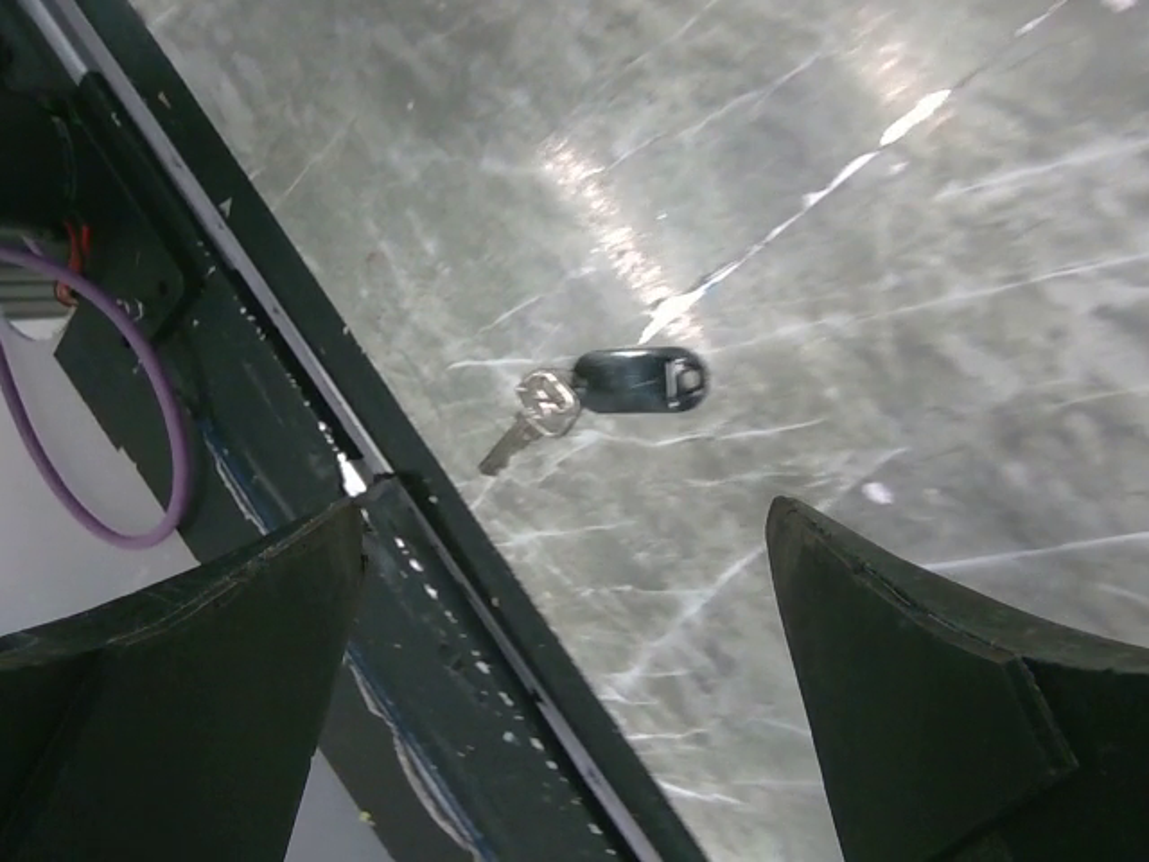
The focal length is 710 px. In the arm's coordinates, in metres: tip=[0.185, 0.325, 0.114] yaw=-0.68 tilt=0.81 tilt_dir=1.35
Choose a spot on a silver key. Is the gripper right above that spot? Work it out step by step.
Silver key: pixel (548, 399)
Where the gripper would land: (702, 436)
Error right in the picture ≈ -0.058 m
Error up in the picture ≈ 0.010 m
Picture right, in the arm's axes = (cos(yaw), sin(yaw)) = (cos(-0.68), sin(-0.68)) = (0.778, -0.629)
Picture up, in the arm's axes = (-sin(yaw), cos(yaw)) = (0.629, 0.778)
Move = error right × picture right + error up × picture up = -0.058 × (0.778, -0.629) + 0.010 × (0.629, 0.778) = (-0.039, 0.044) m
Goal = tip + move = (0.185, 0.325) + (-0.039, 0.044) = (0.146, 0.369) m
Length of the move = √((-0.039)² + 0.044²) = 0.059 m
Lined up (within 0.02 m)? 0.059 ≥ 0.02, so no
